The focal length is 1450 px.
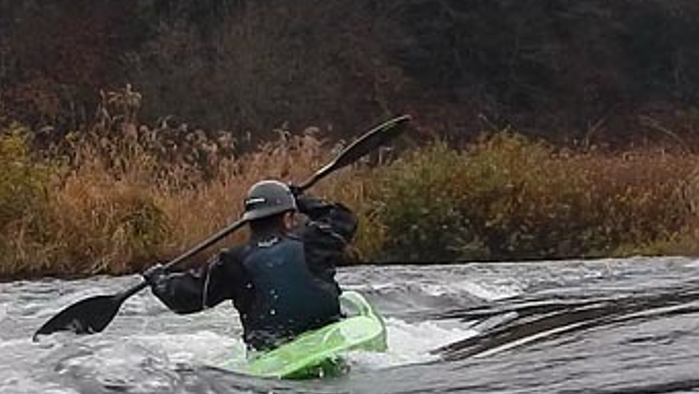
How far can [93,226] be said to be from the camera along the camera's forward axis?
14.0m

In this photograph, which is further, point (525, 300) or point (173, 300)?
point (525, 300)

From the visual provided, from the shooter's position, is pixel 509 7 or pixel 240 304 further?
pixel 509 7

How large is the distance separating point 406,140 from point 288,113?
2.99 metres

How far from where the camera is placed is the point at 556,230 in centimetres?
1547

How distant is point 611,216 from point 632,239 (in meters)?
0.34

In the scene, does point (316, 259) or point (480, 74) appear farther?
point (480, 74)

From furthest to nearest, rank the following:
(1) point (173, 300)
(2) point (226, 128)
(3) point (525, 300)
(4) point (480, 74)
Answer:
(4) point (480, 74), (2) point (226, 128), (3) point (525, 300), (1) point (173, 300)

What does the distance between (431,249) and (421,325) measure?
586cm

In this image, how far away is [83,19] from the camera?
3741cm

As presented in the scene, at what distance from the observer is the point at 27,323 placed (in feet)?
32.0

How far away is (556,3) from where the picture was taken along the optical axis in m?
41.2

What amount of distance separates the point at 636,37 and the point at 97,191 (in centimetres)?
3006

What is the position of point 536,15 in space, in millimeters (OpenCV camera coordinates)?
(5152, -4990, 40387)

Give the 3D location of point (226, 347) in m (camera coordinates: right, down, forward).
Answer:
(-0.72, 0.88, 8.37)

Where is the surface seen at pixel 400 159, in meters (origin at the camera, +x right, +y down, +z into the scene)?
(0.56, -0.41, 15.75)

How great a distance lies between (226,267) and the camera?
23.4 ft

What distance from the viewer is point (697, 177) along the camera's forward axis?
51.1ft

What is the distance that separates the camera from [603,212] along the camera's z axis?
1553cm

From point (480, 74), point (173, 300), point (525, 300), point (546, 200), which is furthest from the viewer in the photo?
point (480, 74)

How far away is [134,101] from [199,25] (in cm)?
1959

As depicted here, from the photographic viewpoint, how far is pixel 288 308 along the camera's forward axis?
7.16 metres

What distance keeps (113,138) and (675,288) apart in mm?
7489
